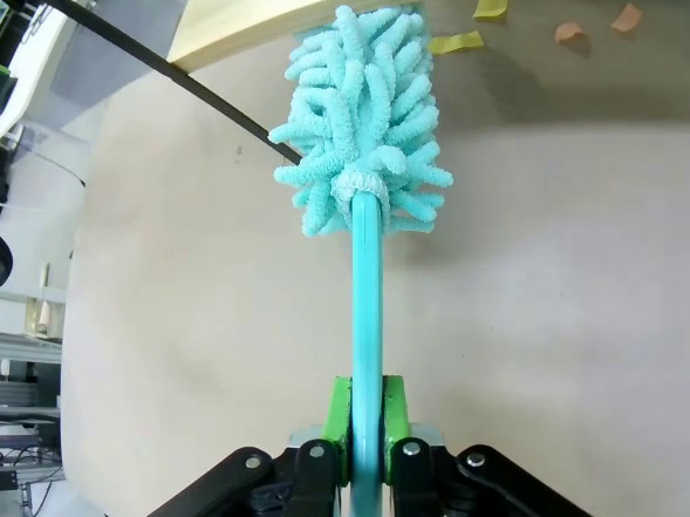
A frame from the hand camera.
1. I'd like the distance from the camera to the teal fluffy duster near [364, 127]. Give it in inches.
6 in
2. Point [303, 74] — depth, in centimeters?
15 cm
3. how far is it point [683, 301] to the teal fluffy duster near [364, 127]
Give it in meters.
0.23 m
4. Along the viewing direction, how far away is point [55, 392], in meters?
1.63 m
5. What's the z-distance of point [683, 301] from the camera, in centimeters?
20 cm
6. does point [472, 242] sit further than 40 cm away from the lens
No
